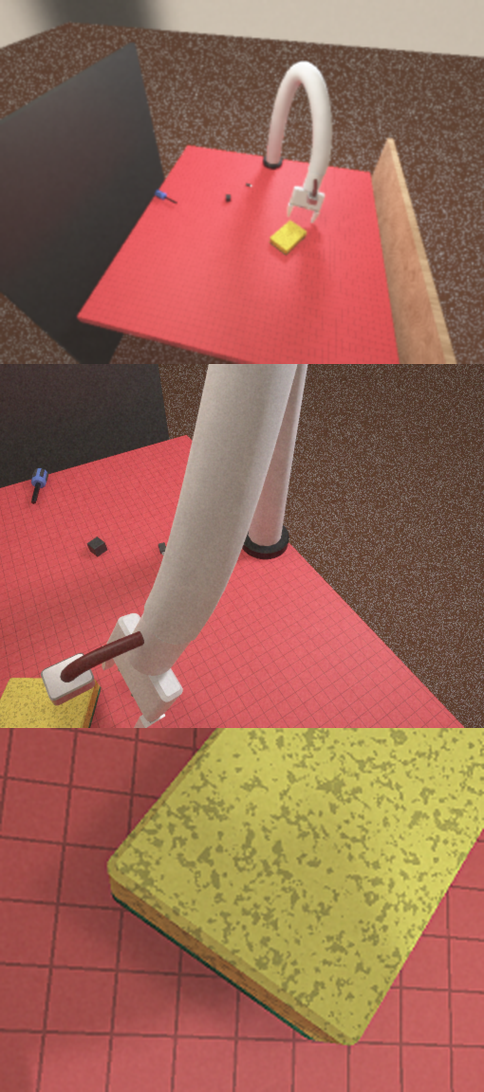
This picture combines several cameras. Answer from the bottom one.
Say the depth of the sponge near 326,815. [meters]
About 0.124 meters.
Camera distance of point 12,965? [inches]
About 5.0 inches.
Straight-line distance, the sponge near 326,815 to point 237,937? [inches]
About 1.5 inches.
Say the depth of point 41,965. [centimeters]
About 12.9 centimeters.
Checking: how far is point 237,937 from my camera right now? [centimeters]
About 11.3 centimeters.
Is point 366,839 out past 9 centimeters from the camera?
Yes.
